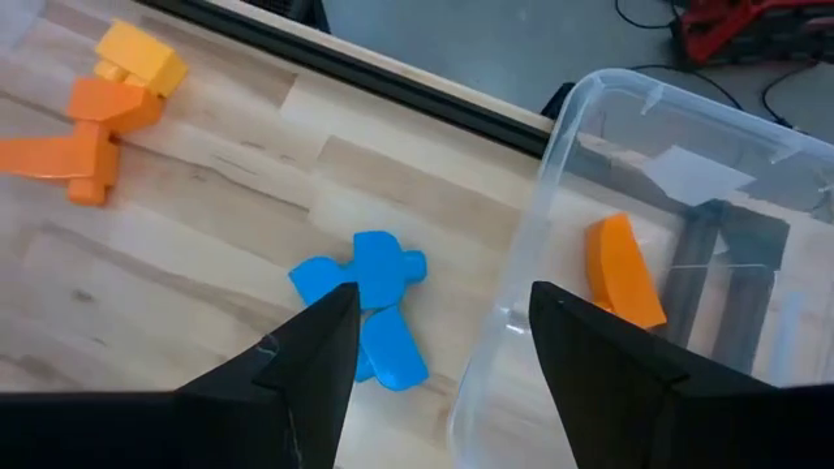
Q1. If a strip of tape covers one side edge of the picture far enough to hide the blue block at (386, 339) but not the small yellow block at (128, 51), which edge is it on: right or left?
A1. right

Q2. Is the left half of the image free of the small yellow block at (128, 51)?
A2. no

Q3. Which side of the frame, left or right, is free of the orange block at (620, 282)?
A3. left

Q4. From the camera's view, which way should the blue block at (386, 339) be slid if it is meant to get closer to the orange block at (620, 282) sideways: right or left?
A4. right

